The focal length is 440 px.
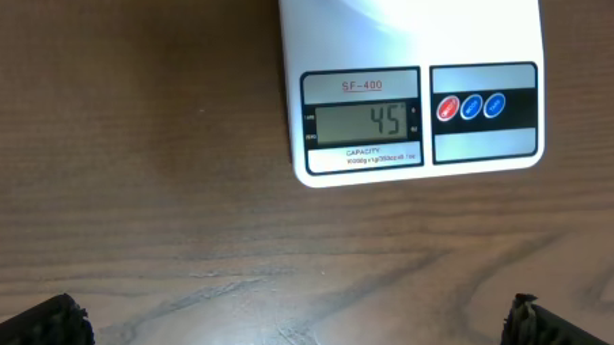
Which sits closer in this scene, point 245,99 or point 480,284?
point 245,99

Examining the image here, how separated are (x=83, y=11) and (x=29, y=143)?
0.250 ft

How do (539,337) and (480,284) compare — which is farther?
(480,284)

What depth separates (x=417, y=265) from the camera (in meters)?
0.27

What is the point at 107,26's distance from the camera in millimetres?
237

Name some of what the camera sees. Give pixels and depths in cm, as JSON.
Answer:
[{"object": "display", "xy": [364, 122], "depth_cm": 24.2}, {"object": "scale", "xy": [408, 22], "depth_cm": 24.0}]

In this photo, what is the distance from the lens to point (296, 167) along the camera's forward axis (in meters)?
0.24

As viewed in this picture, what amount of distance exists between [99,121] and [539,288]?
0.28m

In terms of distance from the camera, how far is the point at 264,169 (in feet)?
0.82

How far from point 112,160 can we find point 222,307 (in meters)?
0.10

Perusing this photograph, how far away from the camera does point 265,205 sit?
0.820 feet

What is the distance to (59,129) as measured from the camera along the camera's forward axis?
23.1 cm

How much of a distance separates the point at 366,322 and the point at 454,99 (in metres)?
0.14

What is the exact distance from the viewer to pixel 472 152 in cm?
25.6

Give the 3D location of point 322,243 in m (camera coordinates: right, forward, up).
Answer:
(0.009, 0.255, -0.041)

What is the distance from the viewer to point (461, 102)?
25.1 cm

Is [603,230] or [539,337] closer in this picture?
[539,337]

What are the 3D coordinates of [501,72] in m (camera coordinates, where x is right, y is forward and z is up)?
(0.112, 0.254, 0.057)
